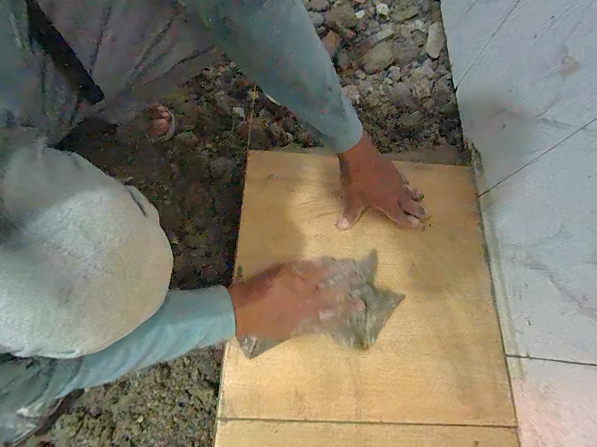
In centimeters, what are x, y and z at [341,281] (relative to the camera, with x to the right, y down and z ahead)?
(6.1, 8.1, 41.3)

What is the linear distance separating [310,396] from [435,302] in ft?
0.741

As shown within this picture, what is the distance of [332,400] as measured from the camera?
1.270 ft

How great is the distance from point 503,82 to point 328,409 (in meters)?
0.590

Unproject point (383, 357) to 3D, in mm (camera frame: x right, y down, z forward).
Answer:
(118, 186, 405)

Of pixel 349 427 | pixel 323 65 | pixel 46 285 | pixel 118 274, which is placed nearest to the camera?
pixel 46 285

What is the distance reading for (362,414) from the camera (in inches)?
15.15

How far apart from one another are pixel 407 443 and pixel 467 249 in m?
0.293

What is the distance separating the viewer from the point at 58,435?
1.228 feet

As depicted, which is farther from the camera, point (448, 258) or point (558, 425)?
point (448, 258)

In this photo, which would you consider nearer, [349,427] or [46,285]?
[46,285]

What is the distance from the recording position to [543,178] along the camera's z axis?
0.410 meters

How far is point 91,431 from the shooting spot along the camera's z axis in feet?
1.248

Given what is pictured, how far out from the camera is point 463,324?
42.9cm

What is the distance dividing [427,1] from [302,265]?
76.6 centimetres

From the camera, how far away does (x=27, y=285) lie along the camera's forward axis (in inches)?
5.69

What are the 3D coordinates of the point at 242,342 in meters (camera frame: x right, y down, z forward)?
(-0.075, 0.160, 0.393)

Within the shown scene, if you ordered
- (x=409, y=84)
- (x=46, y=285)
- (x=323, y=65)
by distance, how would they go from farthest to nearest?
(x=409, y=84) > (x=323, y=65) > (x=46, y=285)

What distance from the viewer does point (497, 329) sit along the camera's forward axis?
1.414 ft

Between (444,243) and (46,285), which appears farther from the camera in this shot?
(444,243)

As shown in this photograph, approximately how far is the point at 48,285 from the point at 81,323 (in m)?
0.028

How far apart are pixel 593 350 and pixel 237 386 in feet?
1.321

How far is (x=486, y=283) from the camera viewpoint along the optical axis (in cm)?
45.3
